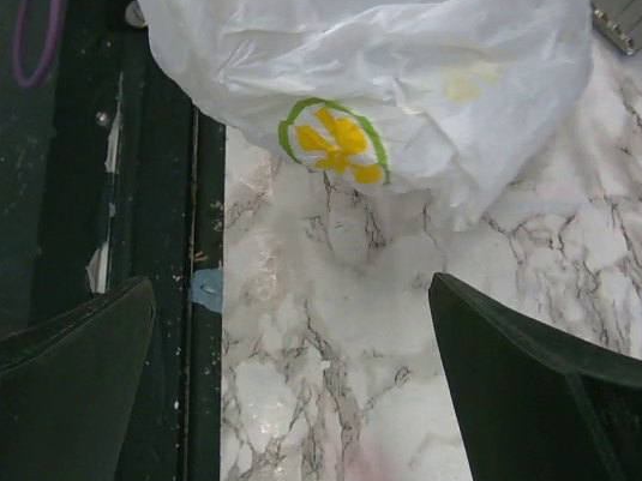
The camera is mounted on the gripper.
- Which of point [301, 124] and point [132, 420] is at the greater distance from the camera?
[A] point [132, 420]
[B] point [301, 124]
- [A] point [132, 420]
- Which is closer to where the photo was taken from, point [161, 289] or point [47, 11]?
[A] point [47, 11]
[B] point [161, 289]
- [B] point [161, 289]
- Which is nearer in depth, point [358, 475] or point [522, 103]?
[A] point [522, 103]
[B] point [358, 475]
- [A] point [522, 103]
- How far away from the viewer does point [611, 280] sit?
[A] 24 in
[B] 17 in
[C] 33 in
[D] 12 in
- [D] 12 in
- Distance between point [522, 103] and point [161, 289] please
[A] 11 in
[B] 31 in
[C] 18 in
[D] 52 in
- [A] 11 in
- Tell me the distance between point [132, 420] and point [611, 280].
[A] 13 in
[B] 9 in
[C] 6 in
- [A] 13 in
